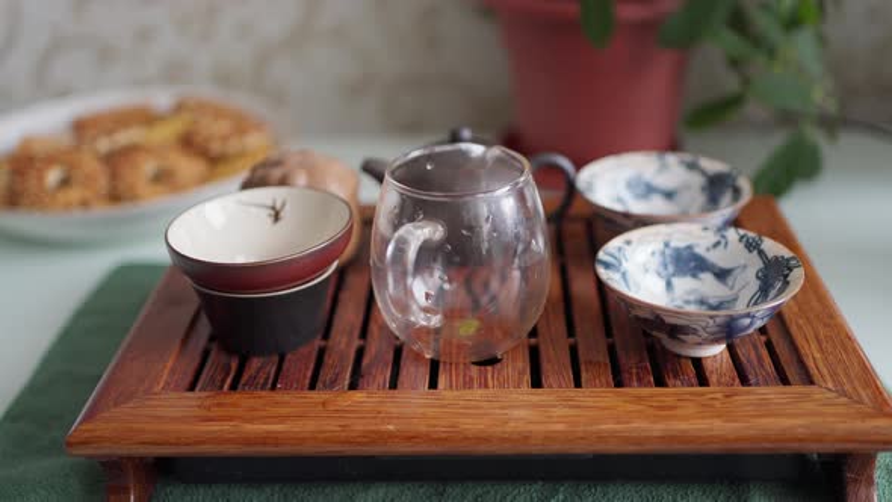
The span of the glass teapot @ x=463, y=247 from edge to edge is 0.074 m.
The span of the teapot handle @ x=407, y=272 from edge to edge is 0.021 m.
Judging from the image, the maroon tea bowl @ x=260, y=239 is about 0.084 m long.
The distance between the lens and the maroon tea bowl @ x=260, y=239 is 0.634 m.
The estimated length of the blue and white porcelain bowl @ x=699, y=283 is 0.089 m.
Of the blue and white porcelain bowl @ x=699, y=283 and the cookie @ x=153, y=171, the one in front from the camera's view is the blue and white porcelain bowl.
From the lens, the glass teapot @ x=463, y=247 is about 0.566 m away.
